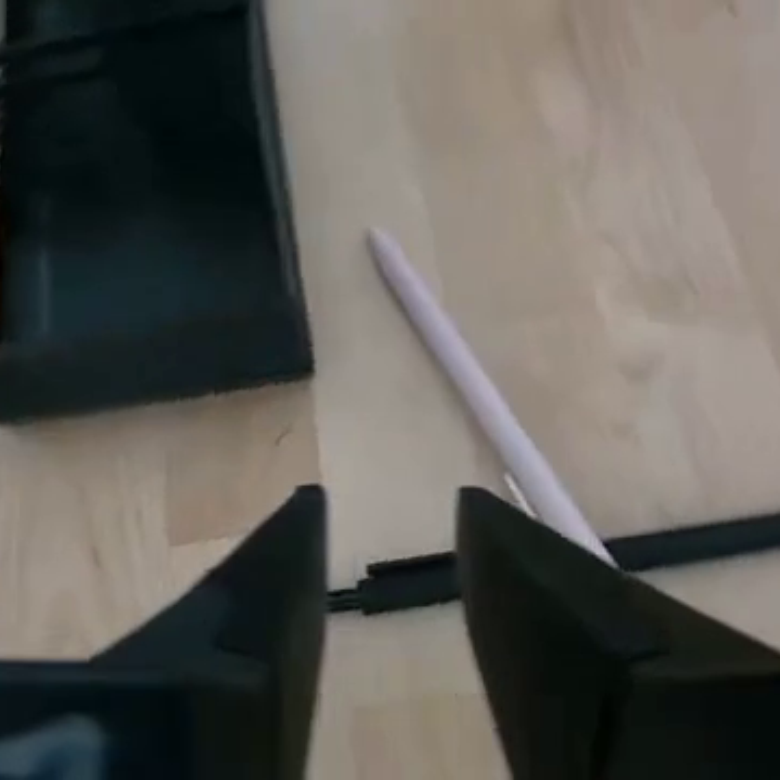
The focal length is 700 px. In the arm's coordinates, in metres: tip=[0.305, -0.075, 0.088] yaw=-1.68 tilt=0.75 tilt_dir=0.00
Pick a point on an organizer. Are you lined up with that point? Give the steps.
Organizer: pixel (98, 98)
Spot straight below the gripper: (392, 583)
Error right in the picture ≈ -0.094 m
Error up in the picture ≈ 0.157 m
Picture right, in the arm's axes = (cos(yaw), sin(yaw)) = (cos(-1.68), sin(-1.68)) = (-0.109, -0.994)
Picture up, in the arm's axes = (-sin(yaw), cos(yaw)) = (0.994, -0.109)
Move = error right × picture right + error up × picture up = -0.094 × (-0.109, -0.994) + 0.157 × (0.994, -0.109) = (0.166, 0.076) m
New position = tip + move = (0.305, -0.075) + (0.166, 0.076) = (0.471, 0.001) m
Length of the move = √(0.166² + 0.076²) = 0.183 m
Lined up (within 0.02 m)? 0.183 ≥ 0.02, so no
